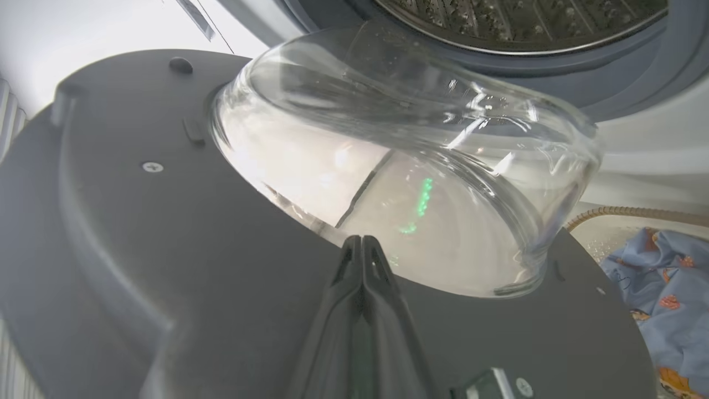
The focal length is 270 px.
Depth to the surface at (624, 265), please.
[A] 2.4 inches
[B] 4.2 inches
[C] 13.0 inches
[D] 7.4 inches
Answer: [C]
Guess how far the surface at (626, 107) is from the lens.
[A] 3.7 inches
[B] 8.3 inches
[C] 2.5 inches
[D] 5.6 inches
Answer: [B]
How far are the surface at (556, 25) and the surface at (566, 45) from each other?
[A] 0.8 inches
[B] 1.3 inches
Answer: [B]
